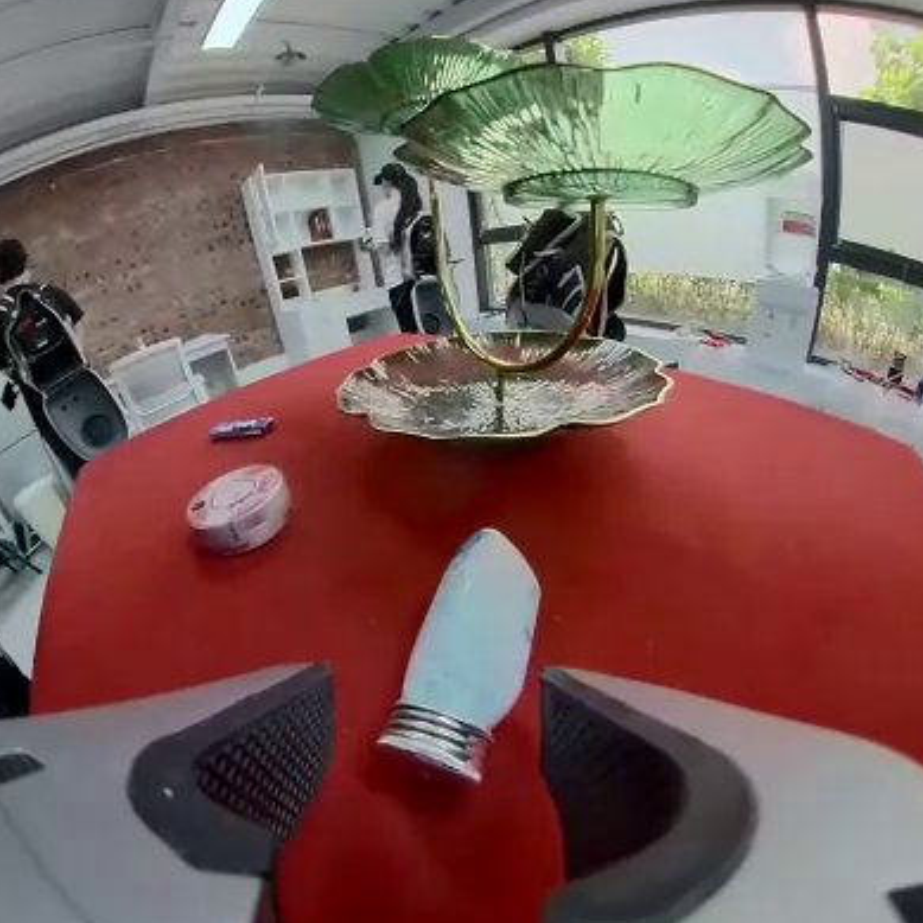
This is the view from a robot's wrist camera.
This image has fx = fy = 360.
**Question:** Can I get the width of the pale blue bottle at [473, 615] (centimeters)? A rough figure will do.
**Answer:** 4 cm

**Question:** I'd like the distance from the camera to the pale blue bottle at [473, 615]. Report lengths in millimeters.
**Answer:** 113 mm

